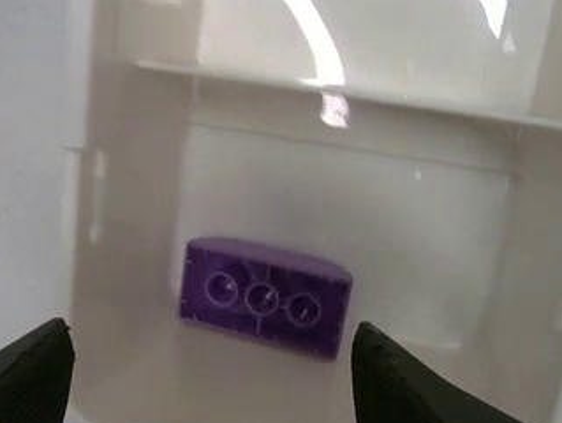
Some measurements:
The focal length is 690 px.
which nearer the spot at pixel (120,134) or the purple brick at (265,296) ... The spot at pixel (120,134)
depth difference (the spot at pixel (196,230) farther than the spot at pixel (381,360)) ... 15.9 cm
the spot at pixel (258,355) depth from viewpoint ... 25.7 cm
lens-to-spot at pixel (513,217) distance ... 25.6 cm
